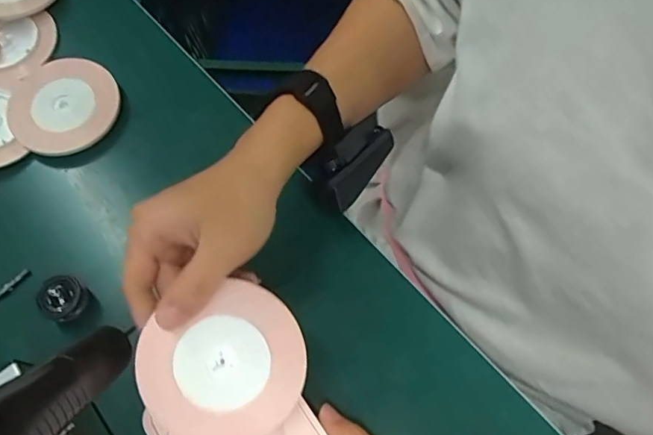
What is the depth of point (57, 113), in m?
0.445
